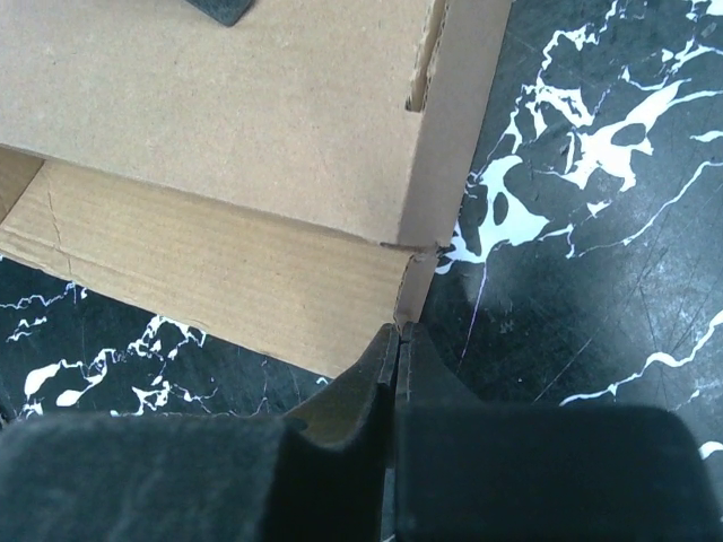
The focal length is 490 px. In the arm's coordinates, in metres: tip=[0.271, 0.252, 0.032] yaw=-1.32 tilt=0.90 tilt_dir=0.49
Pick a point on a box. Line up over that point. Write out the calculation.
Box: pixel (229, 102)
Where the gripper would land: (417, 328)
Error right in the image ≈ -0.030 m
Error up in the image ≈ 0.060 m
Image right, in the arm's axes = (cos(yaw), sin(yaw)) = (cos(-1.32), sin(-1.32)) = (0.248, -0.969)
Image up, in the arm's axes = (-sin(yaw), cos(yaw)) = (0.969, 0.248)
Move = error right × image right + error up × image up = -0.030 × (0.248, -0.969) + 0.060 × (0.969, 0.248) = (0.051, 0.044) m
New position = tip + move = (0.271, 0.252) + (0.051, 0.044) = (0.322, 0.296) m
Distance to move = √(0.051² + 0.044²) = 0.067 m
Lined up already (within 0.02 m)? 0.067 ≥ 0.02, so no
